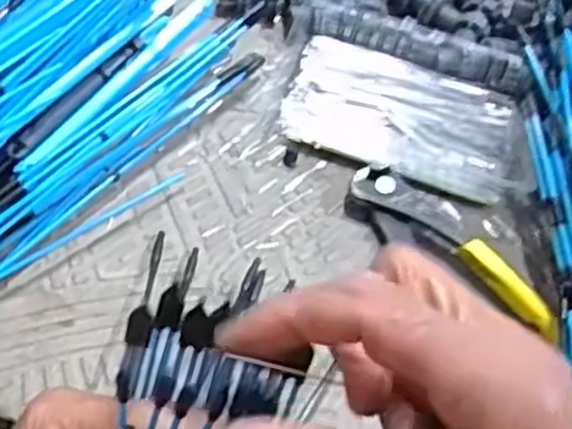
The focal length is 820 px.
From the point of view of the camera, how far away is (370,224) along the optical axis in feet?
1.407

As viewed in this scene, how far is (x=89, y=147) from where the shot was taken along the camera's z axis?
1.338ft

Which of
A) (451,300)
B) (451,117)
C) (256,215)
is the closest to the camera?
(451,300)

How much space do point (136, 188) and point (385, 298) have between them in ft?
0.799

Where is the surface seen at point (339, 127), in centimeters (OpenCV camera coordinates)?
(2.9, -4.8, 45.7)

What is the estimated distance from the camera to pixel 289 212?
42.7cm

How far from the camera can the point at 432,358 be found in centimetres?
19.7

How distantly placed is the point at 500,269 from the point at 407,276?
0.628ft

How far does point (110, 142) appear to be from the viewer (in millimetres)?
414

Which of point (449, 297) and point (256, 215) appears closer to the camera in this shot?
point (449, 297)

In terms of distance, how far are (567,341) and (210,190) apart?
18.2cm

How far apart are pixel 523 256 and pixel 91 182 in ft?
0.735

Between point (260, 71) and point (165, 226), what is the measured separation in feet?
0.407

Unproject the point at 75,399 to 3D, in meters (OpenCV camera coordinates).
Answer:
(-0.067, 0.059, 0.256)

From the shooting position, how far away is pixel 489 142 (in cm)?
46.1

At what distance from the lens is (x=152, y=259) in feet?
1.297

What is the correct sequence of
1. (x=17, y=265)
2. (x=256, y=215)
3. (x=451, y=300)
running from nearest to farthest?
(x=451, y=300)
(x=17, y=265)
(x=256, y=215)

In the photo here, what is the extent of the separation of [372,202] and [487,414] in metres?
0.237

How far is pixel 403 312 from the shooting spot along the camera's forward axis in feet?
0.660

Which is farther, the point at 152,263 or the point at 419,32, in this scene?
the point at 419,32

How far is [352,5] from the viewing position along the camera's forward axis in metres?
0.489

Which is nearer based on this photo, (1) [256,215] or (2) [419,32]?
(1) [256,215]

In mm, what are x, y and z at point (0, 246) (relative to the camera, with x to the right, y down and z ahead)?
(-135, 15, 377)
